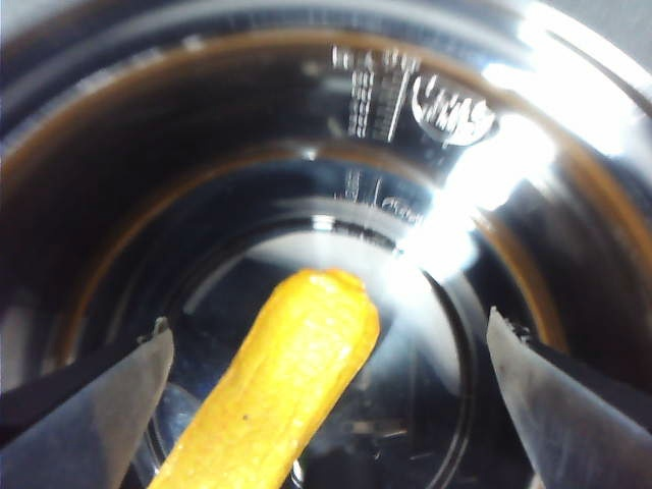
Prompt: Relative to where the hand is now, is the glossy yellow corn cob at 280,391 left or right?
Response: Pretty sure it's left.

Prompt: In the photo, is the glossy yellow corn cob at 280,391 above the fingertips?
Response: No.

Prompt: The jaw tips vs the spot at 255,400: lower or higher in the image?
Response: In the image, the jaw tips appear higher than the spot at 255,400.

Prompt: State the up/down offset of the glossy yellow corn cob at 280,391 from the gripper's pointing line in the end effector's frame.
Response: The glossy yellow corn cob at 280,391 is 23 mm down.

